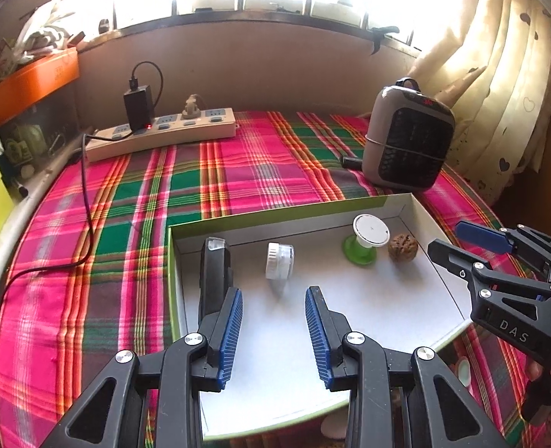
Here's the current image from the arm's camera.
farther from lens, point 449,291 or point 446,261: point 449,291
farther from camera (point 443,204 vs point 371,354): point 443,204
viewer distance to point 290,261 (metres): 0.170
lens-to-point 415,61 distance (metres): 0.372
